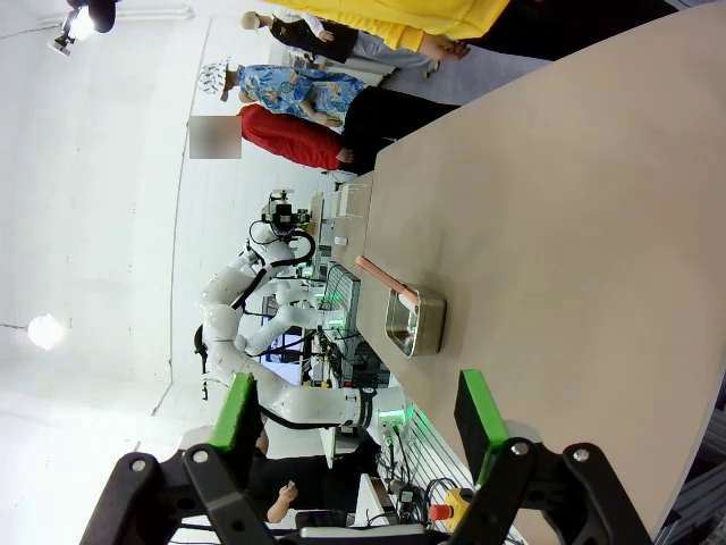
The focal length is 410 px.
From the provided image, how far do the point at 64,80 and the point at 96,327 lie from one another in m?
2.887

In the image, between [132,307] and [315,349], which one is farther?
[132,307]

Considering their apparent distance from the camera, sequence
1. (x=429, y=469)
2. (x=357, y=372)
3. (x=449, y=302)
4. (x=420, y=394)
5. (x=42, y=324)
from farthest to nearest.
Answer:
(x=42, y=324) > (x=357, y=372) > (x=429, y=469) > (x=420, y=394) > (x=449, y=302)

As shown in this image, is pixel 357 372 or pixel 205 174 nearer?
pixel 357 372

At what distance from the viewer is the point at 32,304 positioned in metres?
3.565

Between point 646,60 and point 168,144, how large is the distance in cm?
439.8

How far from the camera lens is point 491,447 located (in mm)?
99

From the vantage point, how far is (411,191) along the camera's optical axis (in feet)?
3.172

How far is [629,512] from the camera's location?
67mm

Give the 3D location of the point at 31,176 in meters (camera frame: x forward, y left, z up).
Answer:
(3.399, 3.775, 1.145)

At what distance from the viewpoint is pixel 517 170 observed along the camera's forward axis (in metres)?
0.540

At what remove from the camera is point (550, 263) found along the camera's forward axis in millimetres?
459

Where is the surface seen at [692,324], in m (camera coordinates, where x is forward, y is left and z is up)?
(0.259, -0.268, -0.038)

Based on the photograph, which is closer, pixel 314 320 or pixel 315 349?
pixel 314 320

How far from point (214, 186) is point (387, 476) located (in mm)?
3621

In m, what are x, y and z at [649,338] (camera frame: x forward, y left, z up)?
(0.304, -0.255, -0.055)

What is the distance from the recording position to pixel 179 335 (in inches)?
164.73

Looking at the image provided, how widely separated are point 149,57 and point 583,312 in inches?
190.70

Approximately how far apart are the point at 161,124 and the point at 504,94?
13.803 feet

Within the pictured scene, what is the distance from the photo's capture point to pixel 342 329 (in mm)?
2315

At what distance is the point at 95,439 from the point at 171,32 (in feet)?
14.315

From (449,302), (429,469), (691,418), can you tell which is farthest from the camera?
(429,469)

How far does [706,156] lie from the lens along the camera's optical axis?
9.73 inches
